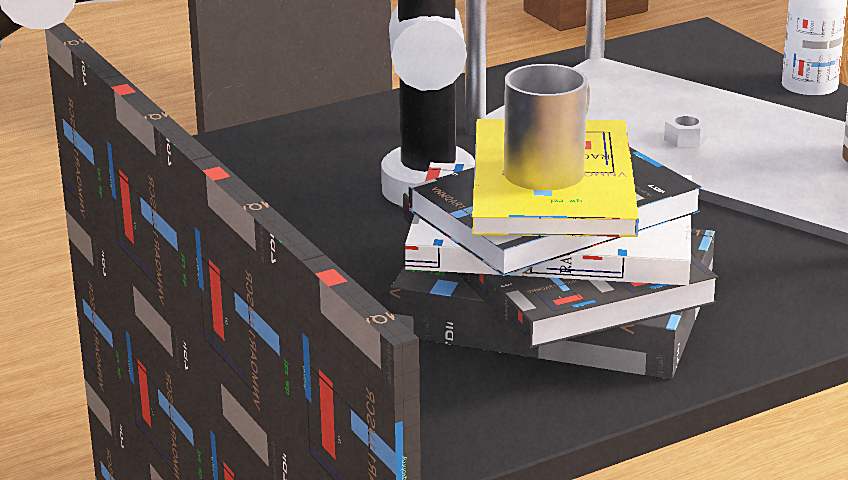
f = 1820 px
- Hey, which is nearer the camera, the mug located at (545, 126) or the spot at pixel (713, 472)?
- the mug located at (545, 126)
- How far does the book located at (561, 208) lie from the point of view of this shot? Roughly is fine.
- 1.4 meters
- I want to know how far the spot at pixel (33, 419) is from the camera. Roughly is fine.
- 2.5 meters
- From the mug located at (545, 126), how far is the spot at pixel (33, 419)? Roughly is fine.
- 1.3 meters
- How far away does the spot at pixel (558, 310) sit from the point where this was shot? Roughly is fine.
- 1.4 meters
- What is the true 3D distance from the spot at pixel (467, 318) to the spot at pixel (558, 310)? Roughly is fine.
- 0.1 meters
